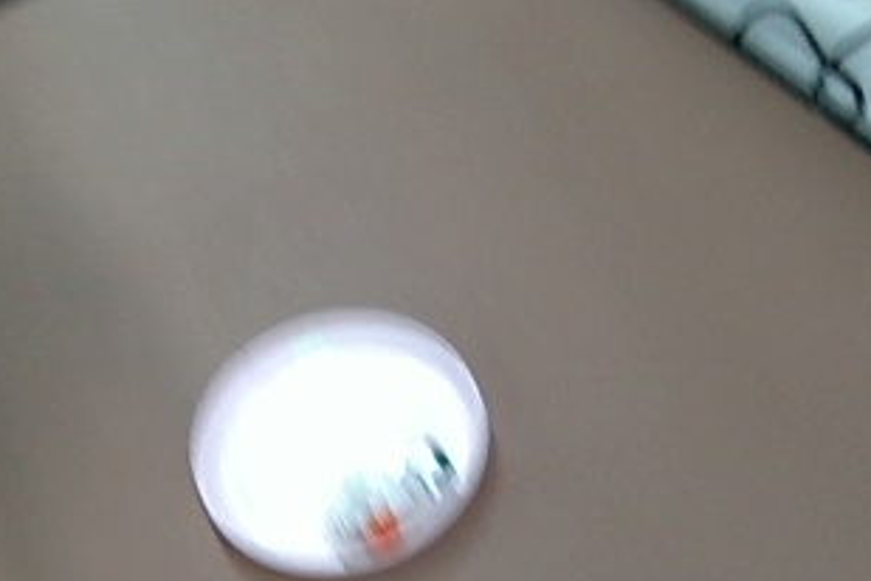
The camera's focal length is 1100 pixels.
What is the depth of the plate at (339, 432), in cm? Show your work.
Physical size: about 18.7 cm
Opposite edges: (198, 490), (481, 396)
Size in the image = sqrt((481 - 198)^2 + (490 - 396)^2) = 298 px
Distance = focal length * physical size / size in the image = 1100 * 18.7 / 298 = 69.0 cm
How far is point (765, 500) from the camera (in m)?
0.613
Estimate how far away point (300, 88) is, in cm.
93.1
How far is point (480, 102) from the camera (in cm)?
86.8
